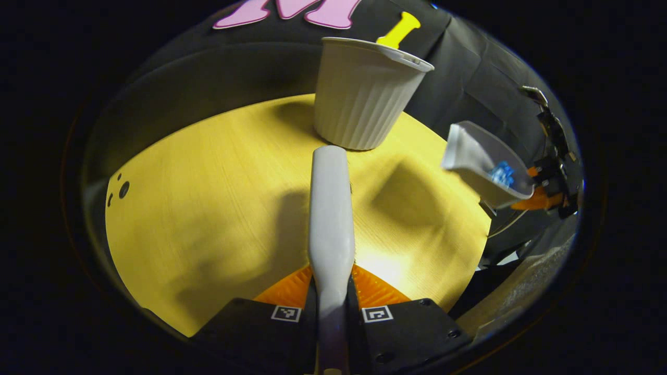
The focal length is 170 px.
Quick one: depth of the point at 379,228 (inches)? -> 8.0 inches
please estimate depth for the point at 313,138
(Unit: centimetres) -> 27.4 centimetres
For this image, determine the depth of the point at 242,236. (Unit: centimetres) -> 16.2 centimetres
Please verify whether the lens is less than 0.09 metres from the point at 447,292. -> no
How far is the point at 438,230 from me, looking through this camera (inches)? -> 8.5 inches
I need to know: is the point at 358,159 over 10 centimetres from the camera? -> yes
